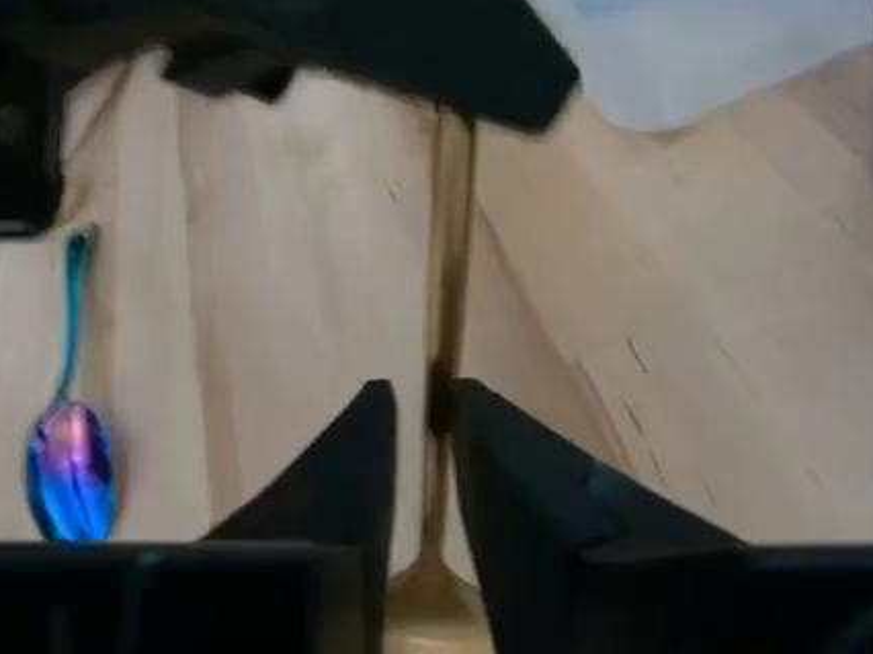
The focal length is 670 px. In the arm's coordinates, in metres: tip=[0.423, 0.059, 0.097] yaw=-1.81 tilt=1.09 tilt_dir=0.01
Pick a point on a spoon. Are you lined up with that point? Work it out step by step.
Spoon: pixel (70, 445)
Spot straight below the gripper: (571, 571)
Error right in the image: about -0.189 m
Error up in the image: about 0.065 m
Image right, in the arm's axes = (cos(yaw), sin(yaw)) = (cos(-1.81), sin(-1.81)) = (-0.237, -0.972)
Image up, in the arm's axes = (-sin(yaw), cos(yaw)) = (0.972, -0.237)
Move = error right * image right + error up * image up = -0.189 * (-0.237, -0.972) + 0.065 * (0.972, -0.237) = (0.108, 0.168) m
Goal = tip + move = (0.423, 0.059) + (0.108, 0.168) = (0.531, 0.227) m
Length of the move = sqrt(0.108^2 + 0.168^2) = 0.200 m
Lined up (within 0.02 m)? 0.200 >= 0.02, so no
